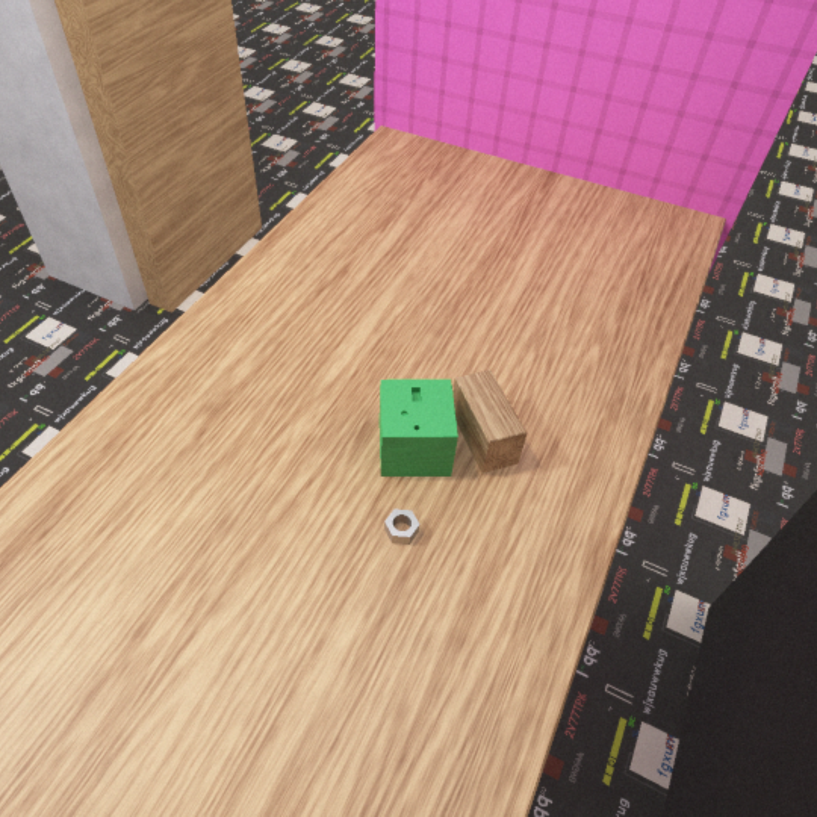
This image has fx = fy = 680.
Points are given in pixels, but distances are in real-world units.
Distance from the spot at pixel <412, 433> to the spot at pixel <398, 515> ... 7.1 cm
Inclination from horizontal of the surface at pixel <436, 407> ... 0 deg
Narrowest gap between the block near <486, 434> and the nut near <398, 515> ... 8.2 cm
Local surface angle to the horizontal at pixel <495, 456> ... 90 deg
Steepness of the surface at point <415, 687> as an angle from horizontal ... 0 deg
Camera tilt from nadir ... 40 deg
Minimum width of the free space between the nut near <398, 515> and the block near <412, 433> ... 4.3 cm
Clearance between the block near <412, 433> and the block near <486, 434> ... 0.9 cm
